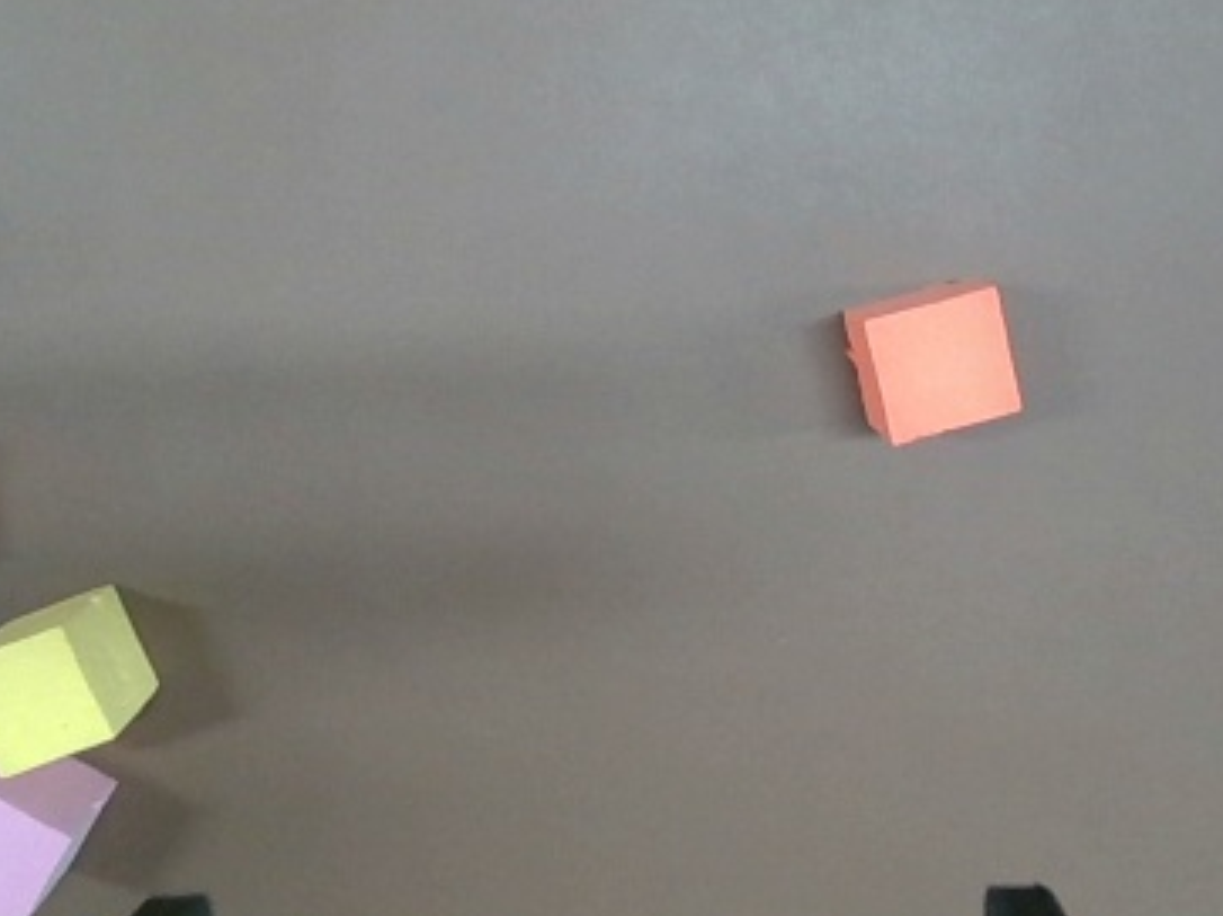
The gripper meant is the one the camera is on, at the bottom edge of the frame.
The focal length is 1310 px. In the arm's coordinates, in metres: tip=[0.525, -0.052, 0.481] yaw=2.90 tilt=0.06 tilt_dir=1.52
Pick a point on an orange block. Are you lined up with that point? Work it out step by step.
Orange block: at (930, 359)
Where the gripper would land: (646, 376)
Gap right in the image ≈ 0.127 m
Gap up in the image ≈ 0.014 m
Image right, in the arm's axes = (cos(yaw), sin(yaw)) = (cos(2.90), sin(2.90)) = (-0.971, 0.239)
Image up, in the arm's axes = (-sin(yaw), cos(yaw)) = (-0.239, -0.971)
Move = gap right × image right + gap up × image up = 0.127 × (-0.971, 0.239) + 0.014 × (-0.239, -0.971) = (-0.127, 0.017) m
Target = tip + move = (0.525, -0.052) + (-0.127, 0.017) = (0.398, -0.035) m
Distance to move = √((-0.127)² + 0.017²) = 0.128 m
Lined up (within 0.02 m)? 0.128 ≥ 0.02, so no
